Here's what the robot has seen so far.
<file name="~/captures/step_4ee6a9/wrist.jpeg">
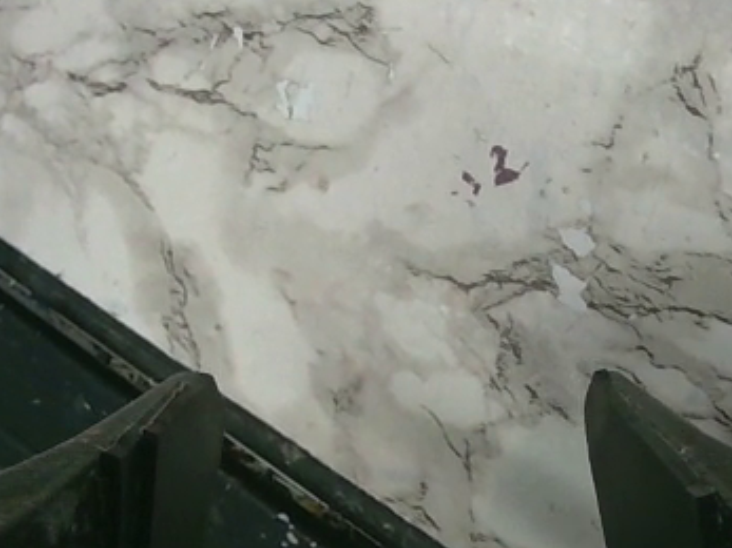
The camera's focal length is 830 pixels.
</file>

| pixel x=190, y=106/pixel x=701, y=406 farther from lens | Pixel x=190, y=106 |
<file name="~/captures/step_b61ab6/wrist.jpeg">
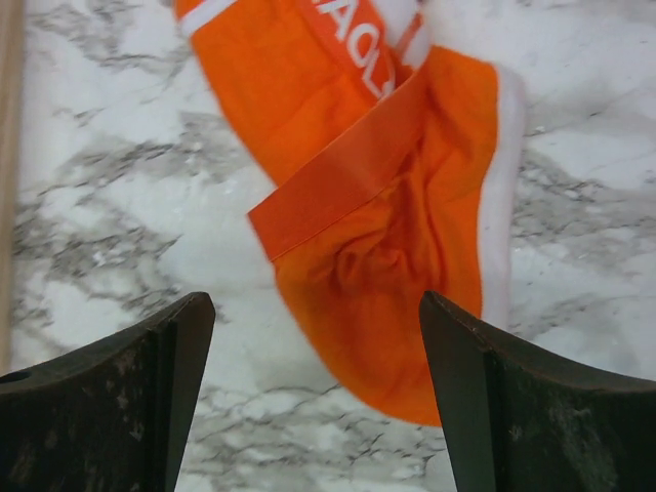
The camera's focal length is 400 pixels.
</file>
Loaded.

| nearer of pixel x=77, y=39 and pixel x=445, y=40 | Pixel x=445, y=40 |
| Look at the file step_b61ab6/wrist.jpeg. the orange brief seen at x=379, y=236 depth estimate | 19 cm |
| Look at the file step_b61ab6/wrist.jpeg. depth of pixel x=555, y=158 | 20 cm |
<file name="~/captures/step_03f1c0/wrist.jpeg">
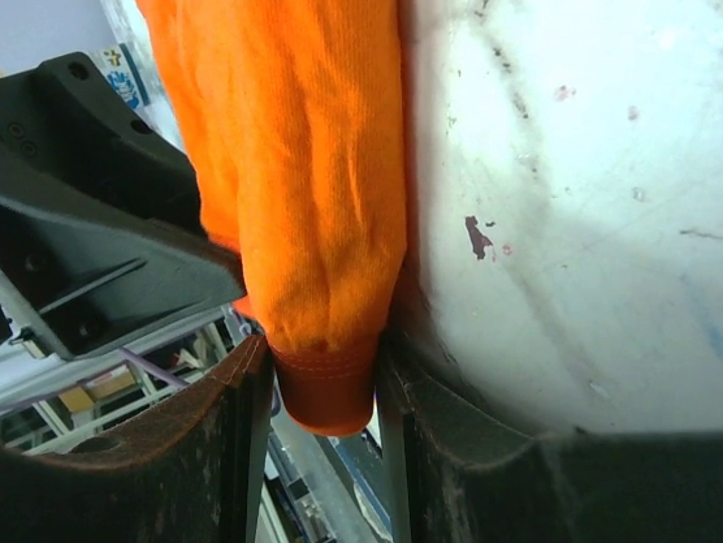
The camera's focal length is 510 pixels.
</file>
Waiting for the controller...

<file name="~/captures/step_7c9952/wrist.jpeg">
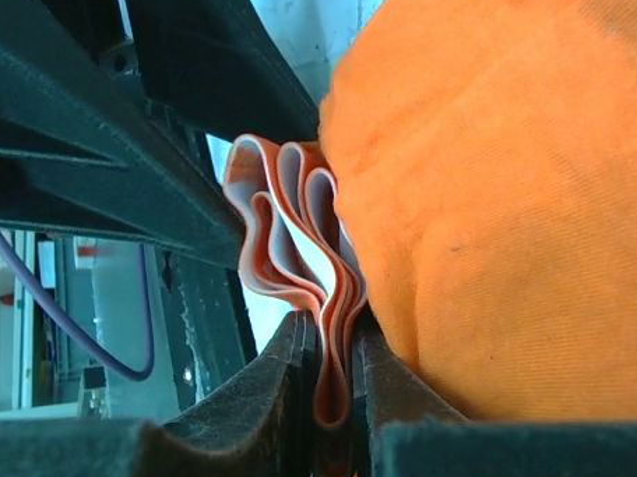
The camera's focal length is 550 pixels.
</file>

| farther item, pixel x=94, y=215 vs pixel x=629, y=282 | Pixel x=94, y=215 |
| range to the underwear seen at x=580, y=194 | 8 cm |
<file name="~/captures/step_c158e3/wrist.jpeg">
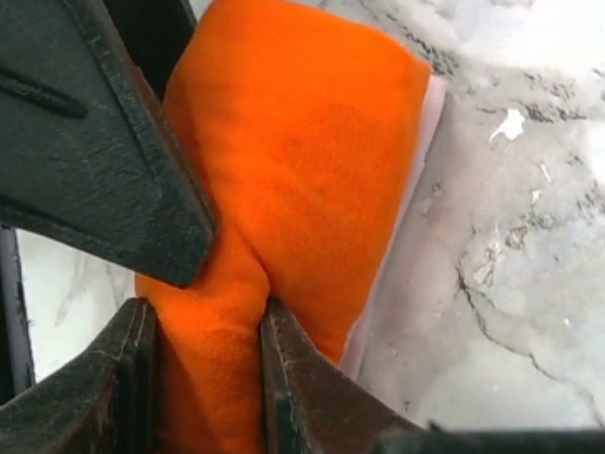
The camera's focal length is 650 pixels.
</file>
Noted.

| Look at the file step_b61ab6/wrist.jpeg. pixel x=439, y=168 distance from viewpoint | 19 cm |
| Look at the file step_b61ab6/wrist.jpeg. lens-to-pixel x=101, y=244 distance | 25 cm |
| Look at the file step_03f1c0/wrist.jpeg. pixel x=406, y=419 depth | 8 cm |
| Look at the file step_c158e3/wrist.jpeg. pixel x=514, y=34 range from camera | 17 cm |
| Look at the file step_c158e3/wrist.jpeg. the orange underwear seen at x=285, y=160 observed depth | 13 cm |
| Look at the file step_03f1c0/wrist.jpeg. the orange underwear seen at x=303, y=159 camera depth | 9 cm |
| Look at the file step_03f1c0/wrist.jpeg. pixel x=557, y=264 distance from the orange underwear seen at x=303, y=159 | 5 cm |
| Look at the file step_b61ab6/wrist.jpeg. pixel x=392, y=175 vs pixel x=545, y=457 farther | Pixel x=392, y=175 |
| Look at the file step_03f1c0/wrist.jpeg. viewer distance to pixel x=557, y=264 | 7 cm |
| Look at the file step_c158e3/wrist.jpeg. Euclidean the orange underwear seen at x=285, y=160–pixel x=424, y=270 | 5 cm |
